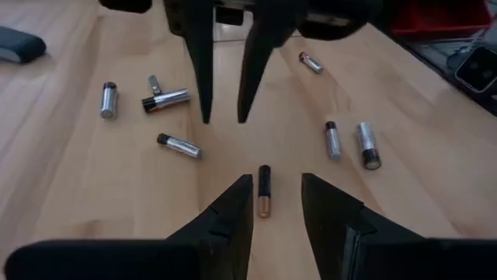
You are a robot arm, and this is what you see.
In image space, the end effector points at the thin battery located at (264,191) after moving down.
Counting only the direction the gripper points, the thin battery located at (264,191) is ahead of the jaw tips by 76 millimeters.
